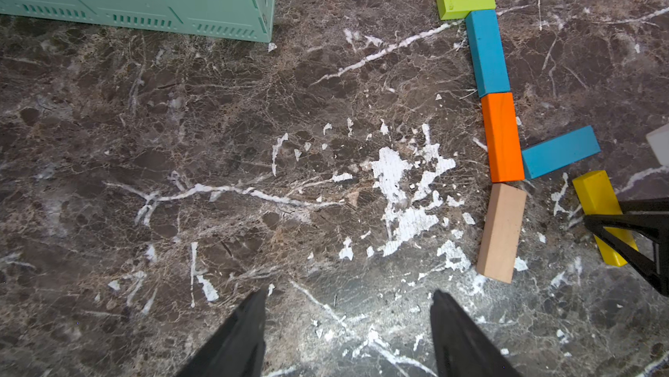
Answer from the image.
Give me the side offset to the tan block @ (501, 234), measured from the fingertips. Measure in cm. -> Best guess: 15.6 cm to the right.
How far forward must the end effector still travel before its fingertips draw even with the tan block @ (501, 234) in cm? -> 14.2 cm or so.
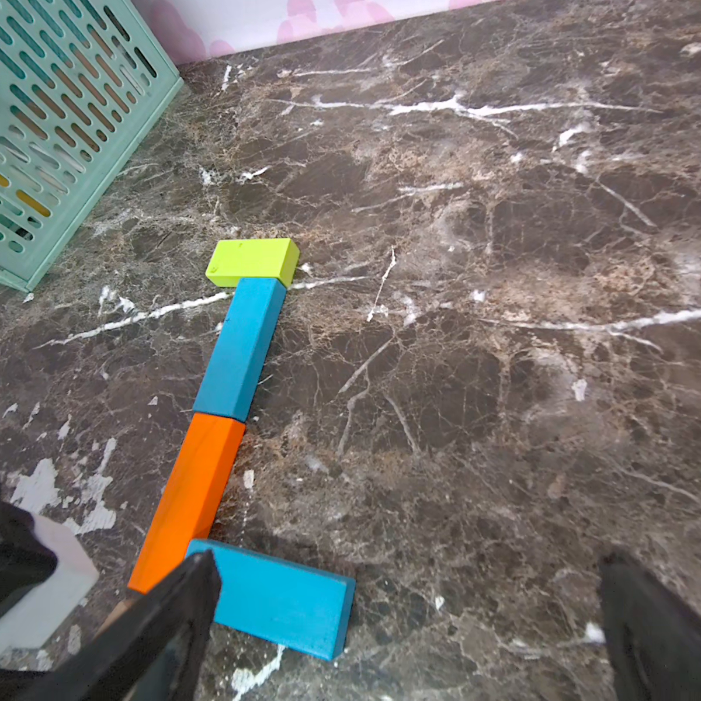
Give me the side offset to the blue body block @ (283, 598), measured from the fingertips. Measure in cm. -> Best guess: 5.8 cm to the left.
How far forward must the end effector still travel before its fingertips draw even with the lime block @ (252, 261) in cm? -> 20.8 cm or so.
